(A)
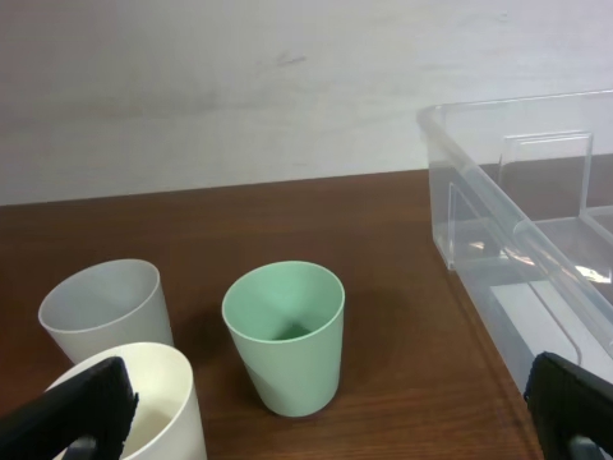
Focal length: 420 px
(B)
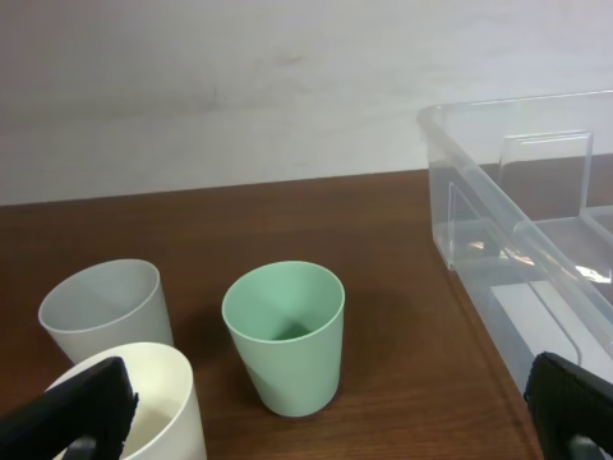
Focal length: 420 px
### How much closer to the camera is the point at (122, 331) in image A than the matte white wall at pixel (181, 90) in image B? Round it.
31 centimeters.

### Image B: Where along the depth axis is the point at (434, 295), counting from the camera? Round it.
Approximately 37 centimeters.

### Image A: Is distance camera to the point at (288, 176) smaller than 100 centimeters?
Yes.

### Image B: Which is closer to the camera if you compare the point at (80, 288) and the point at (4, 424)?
The point at (4, 424).

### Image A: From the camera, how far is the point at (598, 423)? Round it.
Approximately 7 centimeters.

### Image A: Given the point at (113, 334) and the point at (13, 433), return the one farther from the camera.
The point at (113, 334).

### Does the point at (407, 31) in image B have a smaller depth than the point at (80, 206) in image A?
Yes.

